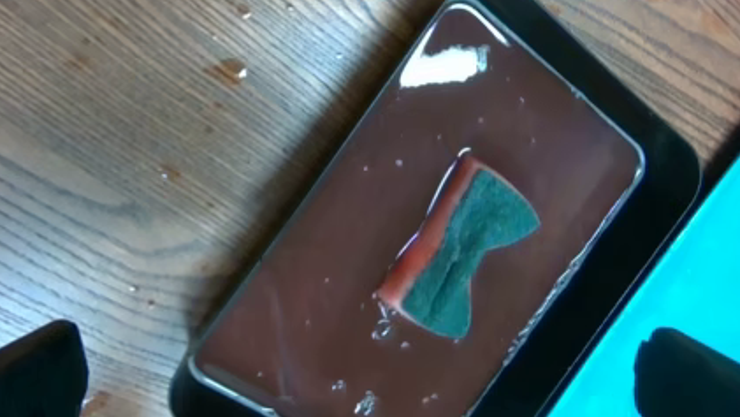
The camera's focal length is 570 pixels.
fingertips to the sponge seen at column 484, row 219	22.1 cm.
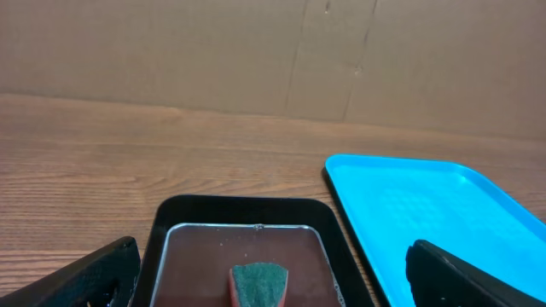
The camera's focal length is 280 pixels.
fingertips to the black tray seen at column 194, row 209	22.9 cm.
